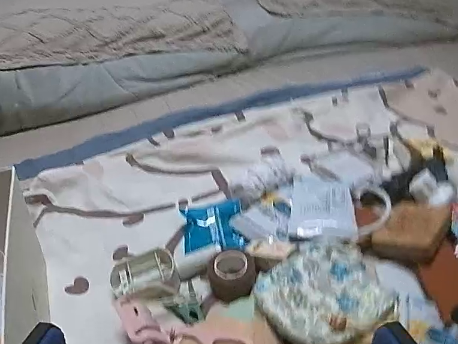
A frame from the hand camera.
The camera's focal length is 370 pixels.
the brown tape roll measured width (cm): 4
the brown tape roll observed depth (cm): 32
distance camera to the blanket @ (100, 209) (cm): 43
